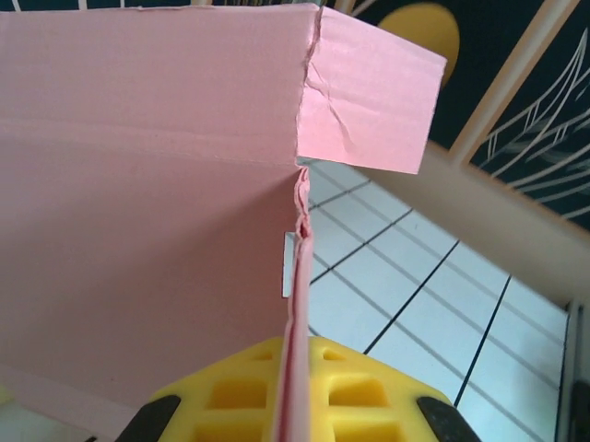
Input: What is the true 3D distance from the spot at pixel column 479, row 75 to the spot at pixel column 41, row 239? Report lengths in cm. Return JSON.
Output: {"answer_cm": 69.0}
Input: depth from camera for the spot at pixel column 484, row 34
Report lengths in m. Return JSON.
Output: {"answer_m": 0.602}
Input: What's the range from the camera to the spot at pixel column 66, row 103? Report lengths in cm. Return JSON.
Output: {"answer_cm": 11.4}
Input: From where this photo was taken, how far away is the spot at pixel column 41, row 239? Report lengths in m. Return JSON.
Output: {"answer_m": 0.136}
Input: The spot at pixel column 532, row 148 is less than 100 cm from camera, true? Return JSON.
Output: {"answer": true}
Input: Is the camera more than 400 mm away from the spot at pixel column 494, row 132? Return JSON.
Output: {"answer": true}
